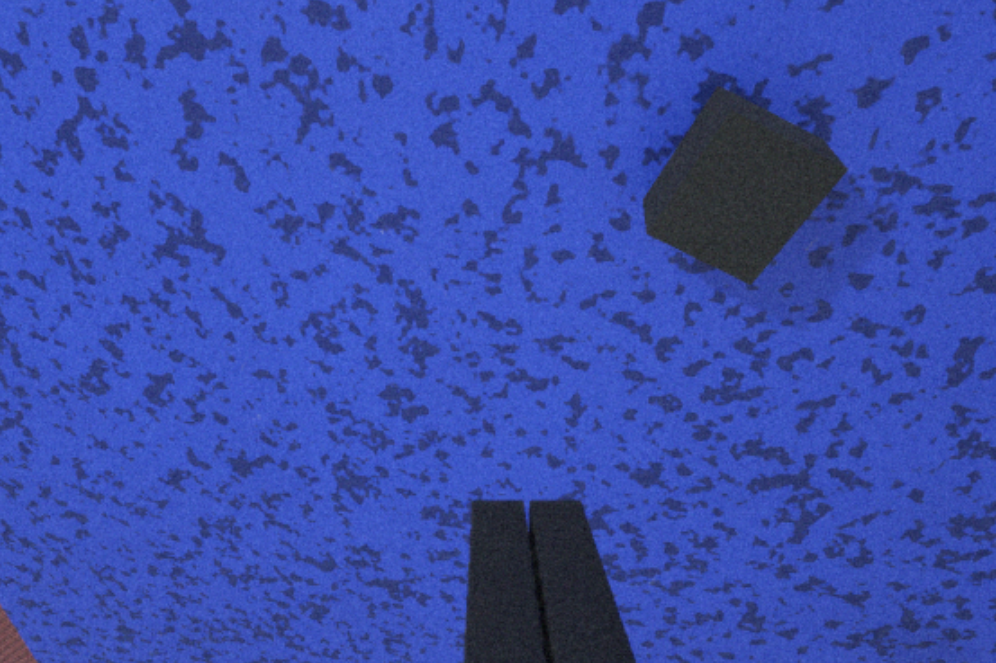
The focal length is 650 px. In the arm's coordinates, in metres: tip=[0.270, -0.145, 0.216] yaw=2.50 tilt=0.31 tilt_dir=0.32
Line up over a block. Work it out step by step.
Block: pixel (739, 186)
Going straight down, the gripper lands at: (568, 202)
Offset right in the picture ~ 0.048 m
Offset up in the picture ~ 0.021 m
Picture right, in the arm's axes = (cos(yaw), sin(yaw)) = (cos(2.50), sin(2.50)) = (-0.801, 0.598)
Picture up, in the arm's axes = (-sin(yaw), cos(yaw)) = (-0.598, -0.801)
Move = offset right * picture right + offset up * picture up = 0.048 * (-0.801, 0.598) + 0.021 * (-0.598, -0.801) = (-0.051, 0.012) m
New position = tip + move = (0.270, -0.145) + (-0.051, 0.012) = (0.219, -0.133) m
Distance to move = sqrt((-0.051)**2 + 0.012**2) = 0.052 m
Lined up already (within 0.02 m)? 0.052 >= 0.02, so no
